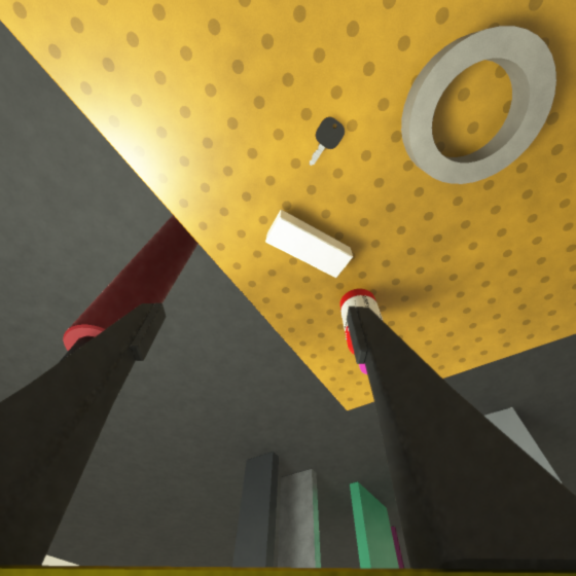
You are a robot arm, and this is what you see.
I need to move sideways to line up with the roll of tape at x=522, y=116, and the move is 0.208 m right.
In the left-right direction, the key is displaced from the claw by 0.048 m right.
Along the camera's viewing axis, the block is 0.323 m out.
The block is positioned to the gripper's right.
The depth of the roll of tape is 0.256 m.
